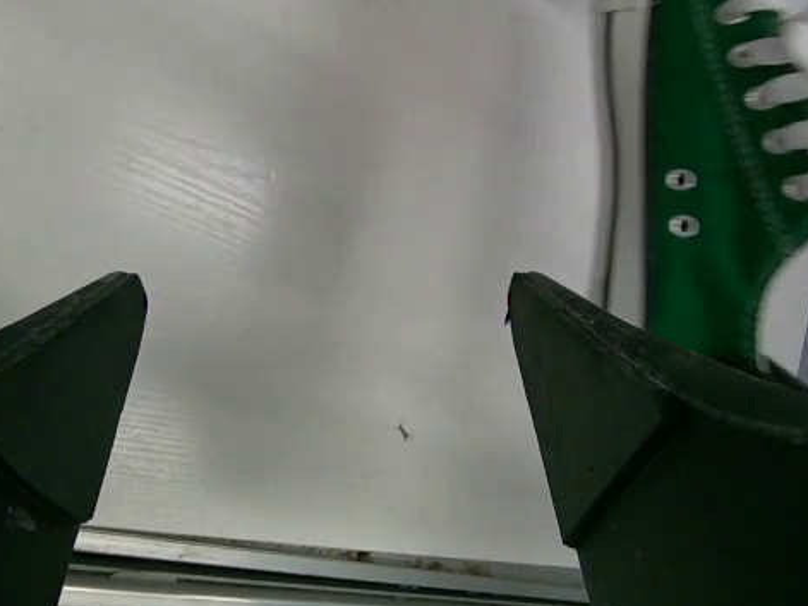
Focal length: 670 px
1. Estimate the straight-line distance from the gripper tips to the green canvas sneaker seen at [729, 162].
I'd put it at 179 mm.
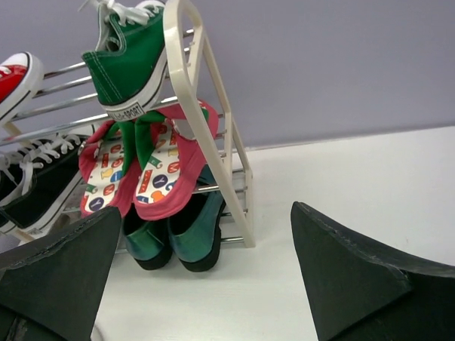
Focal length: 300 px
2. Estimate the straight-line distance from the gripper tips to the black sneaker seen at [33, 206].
I'd put it at 430 mm.
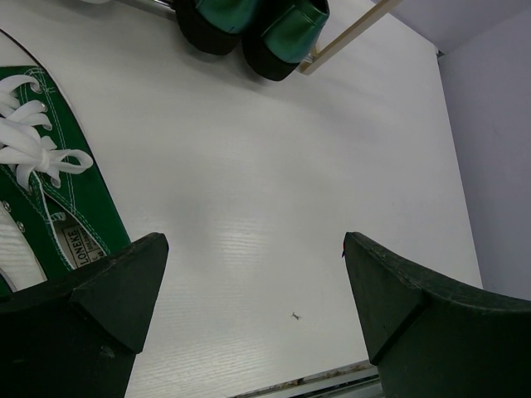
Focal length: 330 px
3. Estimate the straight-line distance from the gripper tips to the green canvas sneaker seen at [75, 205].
I'd put it at 170 mm.
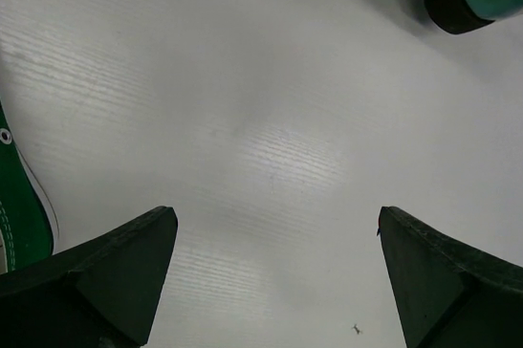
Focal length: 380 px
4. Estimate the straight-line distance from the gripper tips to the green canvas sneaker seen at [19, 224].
I'd put it at 142 mm.
